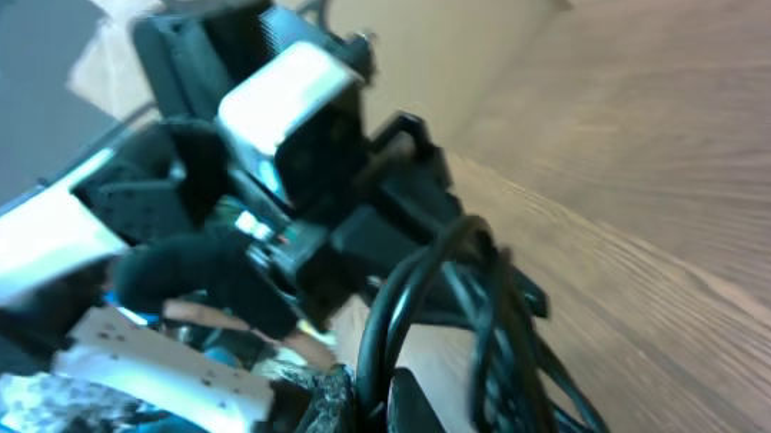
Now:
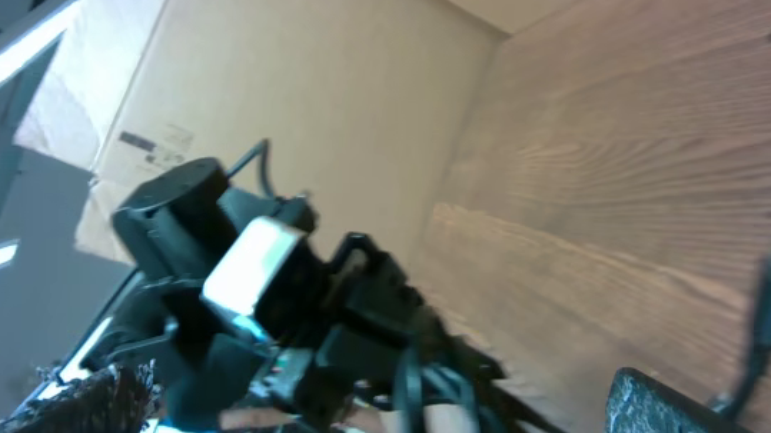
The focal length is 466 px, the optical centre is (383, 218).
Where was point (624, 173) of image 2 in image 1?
[662, 165]
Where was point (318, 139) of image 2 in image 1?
hidden
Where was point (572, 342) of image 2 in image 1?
[562, 310]
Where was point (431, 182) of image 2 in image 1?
[446, 131]
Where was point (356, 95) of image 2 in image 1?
[400, 19]
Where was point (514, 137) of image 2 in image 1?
[550, 107]
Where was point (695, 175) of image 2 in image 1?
[741, 181]
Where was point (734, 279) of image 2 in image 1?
[752, 285]
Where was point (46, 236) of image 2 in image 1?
[27, 78]
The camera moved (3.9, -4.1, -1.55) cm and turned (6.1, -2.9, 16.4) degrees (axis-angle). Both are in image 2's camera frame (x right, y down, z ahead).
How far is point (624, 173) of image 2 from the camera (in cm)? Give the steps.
Match in image 1: (662, 165)
Lens distortion: small
Corrected for the turn = (662, 165) rotated by (-6.1, 2.9, -16.4) degrees = (670, 132)
Shift in x = 670 − 624 = 46 px
Pixels from centre = 670 − 383 = 287 px
Depth = (focal length × move right − pixels from centre × move ahead) / shift = (466 × 3.9 − 287 × (-1.55)) / 46 = (1817.4 − (-444.85)) / 46 = 2262.25 / 46 = 49.2 cm
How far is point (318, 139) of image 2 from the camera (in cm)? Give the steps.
Match in image 1: hidden, so can't triangulate
Depth ≈ 100.1 cm
